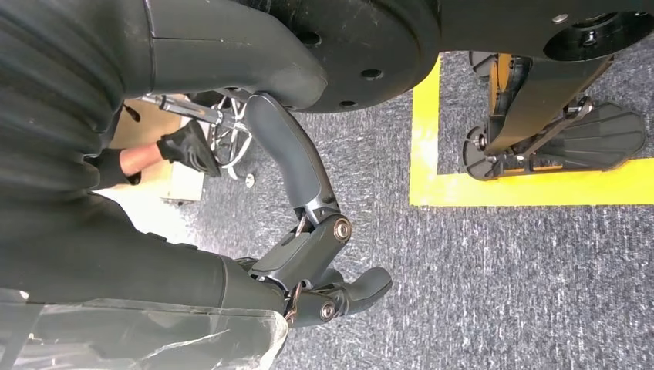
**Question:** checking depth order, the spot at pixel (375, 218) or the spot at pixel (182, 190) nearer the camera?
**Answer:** the spot at pixel (375, 218)

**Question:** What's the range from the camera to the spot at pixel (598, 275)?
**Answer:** 19.0 in

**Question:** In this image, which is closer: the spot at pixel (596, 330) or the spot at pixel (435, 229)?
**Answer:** the spot at pixel (596, 330)

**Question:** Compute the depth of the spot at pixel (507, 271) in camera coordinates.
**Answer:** 21.8 in

